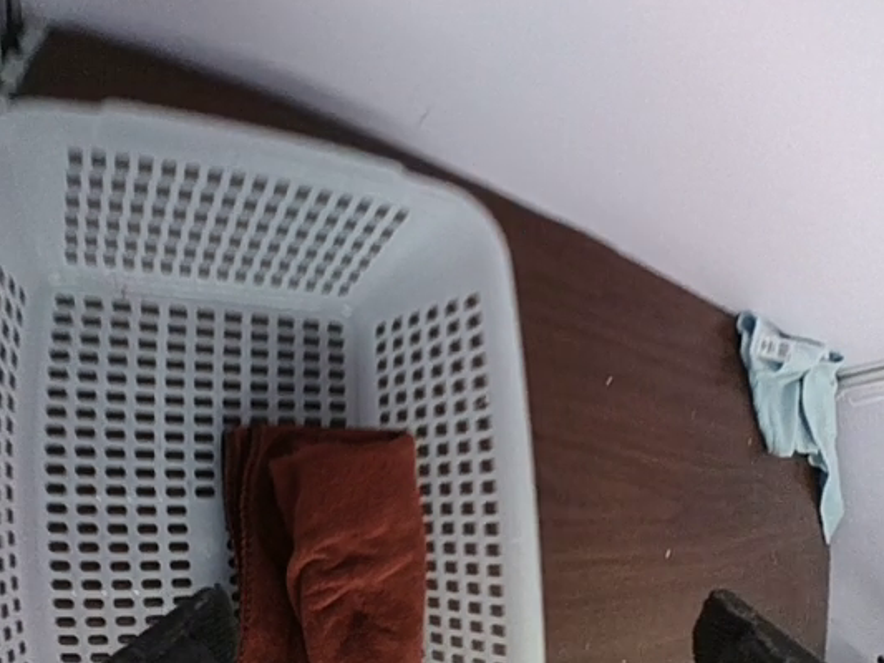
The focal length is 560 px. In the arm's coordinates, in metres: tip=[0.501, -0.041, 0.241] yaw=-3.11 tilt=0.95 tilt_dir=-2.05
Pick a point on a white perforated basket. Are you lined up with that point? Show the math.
White perforated basket: pixel (145, 279)
Where the gripper would land if lowered straight down: (241, 565)
Error right in the image ~ -0.069 m
Error up in the image ~ 0.139 m
Image right, in the arm's axes = (cos(yaw), sin(yaw)) = (cos(-3.11), sin(-3.11)) = (-1.000, -0.032)
Image up, in the arm's axes = (-sin(yaw), cos(yaw)) = (0.032, -1.000)
Move = error right * image right + error up * image up = -0.069 * (-1.000, -0.032) + 0.139 * (0.032, -1.000) = (0.073, -0.137) m
New position = tip + move = (0.501, -0.041) + (0.073, -0.137) = (0.574, -0.178) m
Length of the move = sqrt(0.073**2 + (-0.137)**2) = 0.155 m
Lined up (within 0.02 m)? 0.155 >= 0.02, so no
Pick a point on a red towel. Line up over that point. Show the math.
Red towel: pixel (322, 503)
Where the gripper would land if lowered straight down: (241, 565)
Error right in the image ~ 0.028 m
Error up in the image ~ 0.033 m
Image right, in the arm's axes = (cos(yaw), sin(yaw)) = (cos(-3.11), sin(-3.11)) = (-1.000, -0.032)
Image up, in the arm's axes = (-sin(yaw), cos(yaw)) = (0.032, -1.000)
Move = error right * image right + error up * image up = 0.028 * (-1.000, -0.032) + 0.033 * (0.032, -1.000) = (-0.027, -0.034) m
New position = tip + move = (0.501, -0.041) + (-0.027, -0.034) = (0.474, -0.075) m
Length of the move = sqrt((-0.027)**2 + (-0.034)**2) = 0.043 m
Lined up before moving (within 0.02 m)? 0.043 >= 0.02, so no
